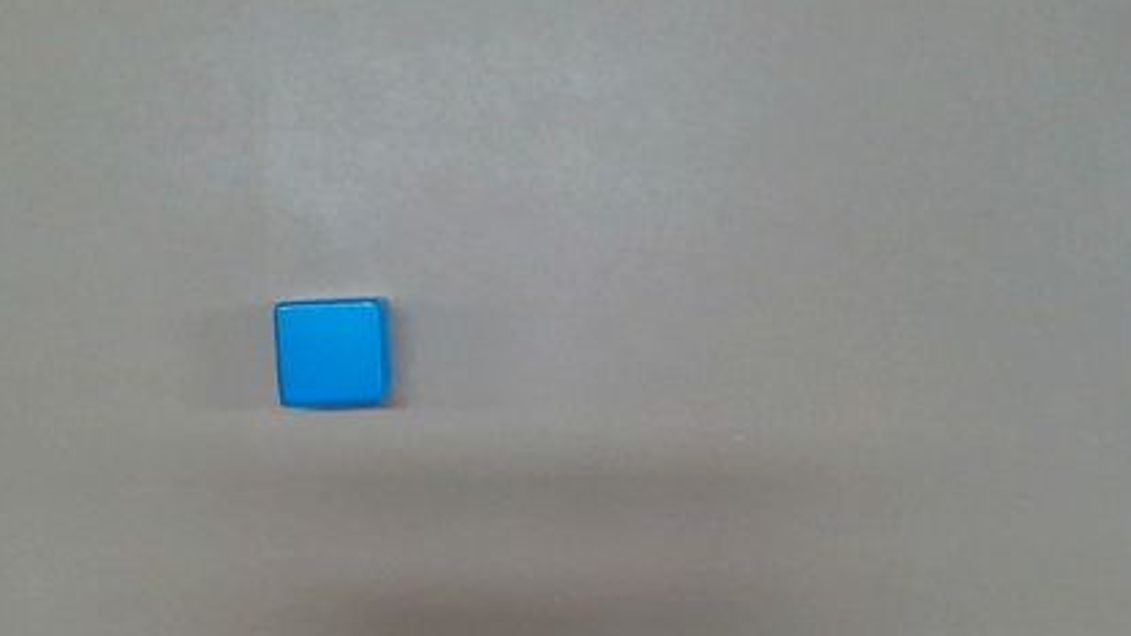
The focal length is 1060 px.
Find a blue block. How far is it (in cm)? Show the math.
Position in the image: (333, 343)
Opposite edges: (275, 351), (390, 351)
Size in pixels = 390 - 275 = 115 px
Actual size ≈ 5.5 cm
Depth = focal length · actual size / size in pixels = 1060 · 5.5 / 115 = 50.7 cm
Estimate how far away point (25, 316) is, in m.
0.548
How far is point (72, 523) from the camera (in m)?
0.565
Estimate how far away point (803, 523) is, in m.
0.560
